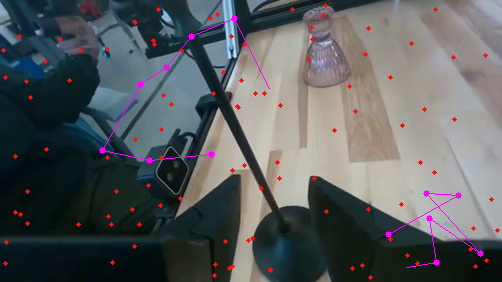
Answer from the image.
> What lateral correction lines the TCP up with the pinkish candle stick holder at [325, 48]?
8.6 centimetres to the right.
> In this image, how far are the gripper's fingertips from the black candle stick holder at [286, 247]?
Roughly 11.9 centimetres.
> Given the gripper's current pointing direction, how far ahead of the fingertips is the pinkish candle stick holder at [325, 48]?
Roughly 26.8 centimetres.
